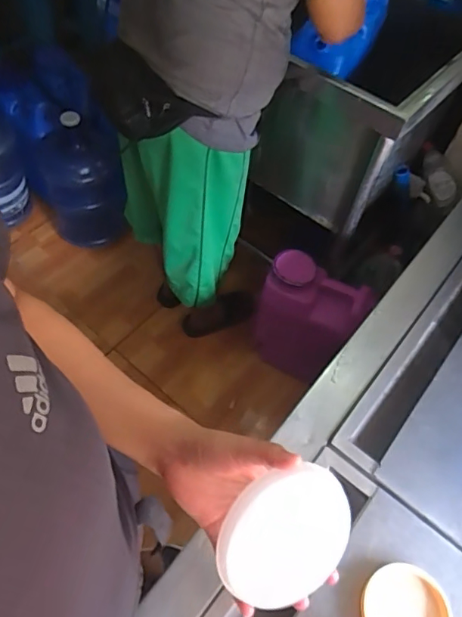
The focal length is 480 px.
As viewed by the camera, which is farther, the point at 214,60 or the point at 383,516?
the point at 214,60

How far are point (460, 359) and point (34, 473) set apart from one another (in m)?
0.910

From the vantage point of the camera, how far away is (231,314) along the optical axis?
1633mm

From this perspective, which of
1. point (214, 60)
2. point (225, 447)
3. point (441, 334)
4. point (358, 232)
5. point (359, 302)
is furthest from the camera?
point (358, 232)

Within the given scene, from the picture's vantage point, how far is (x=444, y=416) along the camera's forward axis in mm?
871

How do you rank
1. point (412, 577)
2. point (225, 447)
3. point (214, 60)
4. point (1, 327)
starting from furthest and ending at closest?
point (214, 60) > point (412, 577) > point (225, 447) > point (1, 327)

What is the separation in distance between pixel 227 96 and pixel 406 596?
86.9 centimetres

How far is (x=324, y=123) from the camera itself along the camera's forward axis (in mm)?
1092

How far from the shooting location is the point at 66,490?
0.228 m

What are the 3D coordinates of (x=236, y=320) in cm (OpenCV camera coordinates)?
(1.8, 4.0, 162.4)

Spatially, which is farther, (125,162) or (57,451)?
(125,162)

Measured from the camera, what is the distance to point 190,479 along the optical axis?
39.4 cm

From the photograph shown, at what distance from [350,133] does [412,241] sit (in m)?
0.621

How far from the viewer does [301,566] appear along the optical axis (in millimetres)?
365

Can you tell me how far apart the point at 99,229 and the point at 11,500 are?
157.1cm

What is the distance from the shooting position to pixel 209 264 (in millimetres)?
1222

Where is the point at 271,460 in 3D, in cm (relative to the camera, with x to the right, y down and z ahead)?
(2.9, 11.0, 35.0)

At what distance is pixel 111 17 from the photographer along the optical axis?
4.182 ft

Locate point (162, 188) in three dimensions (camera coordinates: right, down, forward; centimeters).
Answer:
(-15.1, -26.6, 107.0)

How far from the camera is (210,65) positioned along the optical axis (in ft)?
2.814

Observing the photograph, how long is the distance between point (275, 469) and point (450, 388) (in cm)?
66.9

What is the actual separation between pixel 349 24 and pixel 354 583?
2.982ft

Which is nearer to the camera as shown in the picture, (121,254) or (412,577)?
(412,577)
